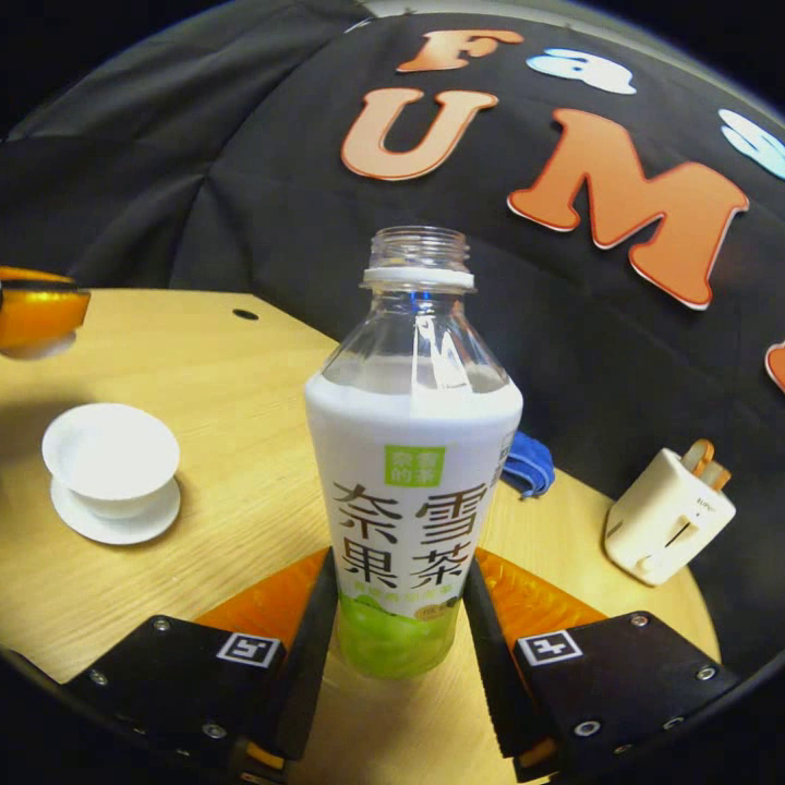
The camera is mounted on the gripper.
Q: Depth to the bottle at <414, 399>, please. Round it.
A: Around 7 cm
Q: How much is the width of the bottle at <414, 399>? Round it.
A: Around 5 cm
